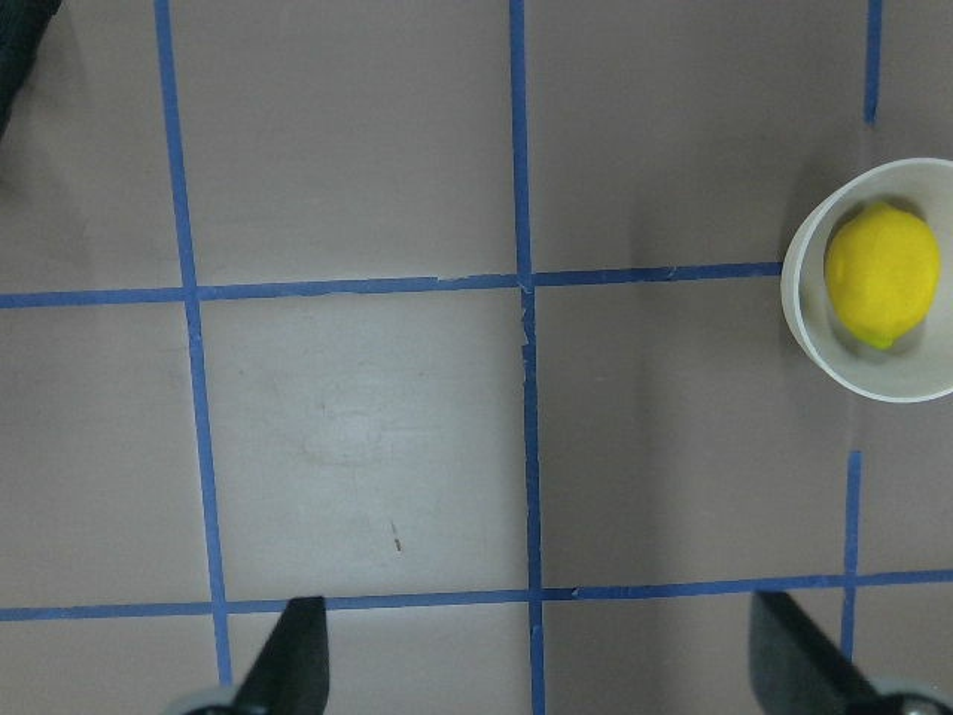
To face the bowl near (804, 337) head-on, the hand should translate 190 millimetres right and 40 millimetres up.
From the fingertips, the distance to the lemon near (882, 274) comes to 385 millimetres.
Projected onto the approach axis, the distance from the fingertips to the bowl near (804, 337) comes to 283 millimetres.
